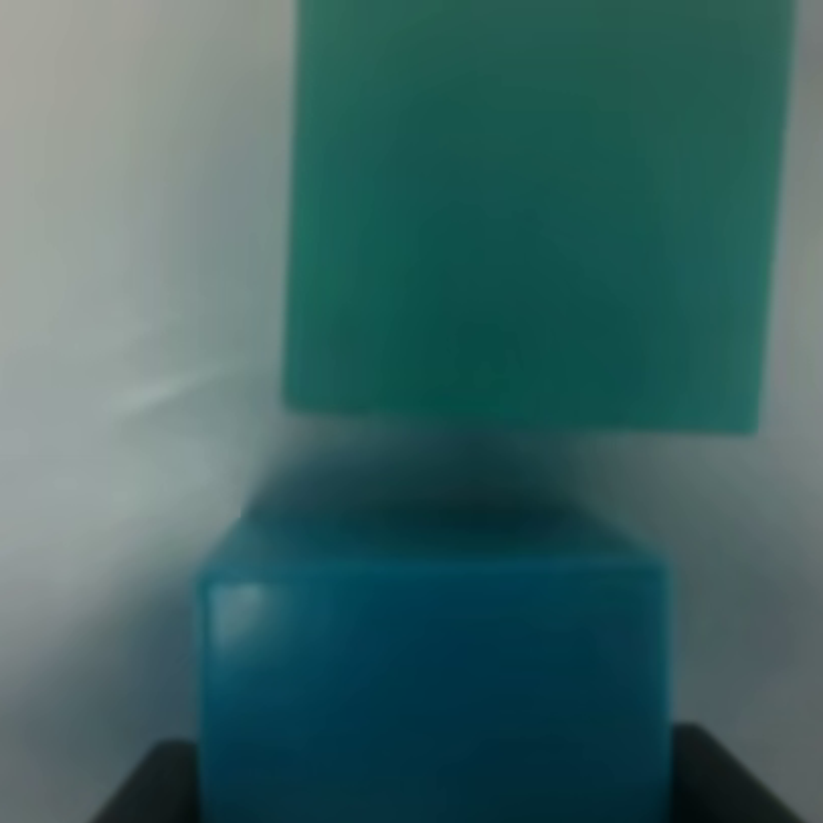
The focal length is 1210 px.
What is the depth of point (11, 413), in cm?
13.5
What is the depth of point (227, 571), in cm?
10.1
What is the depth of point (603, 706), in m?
0.10
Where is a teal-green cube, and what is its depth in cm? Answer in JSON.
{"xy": [538, 180], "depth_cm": 10.1}
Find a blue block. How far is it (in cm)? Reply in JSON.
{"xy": [435, 728], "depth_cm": 10.2}
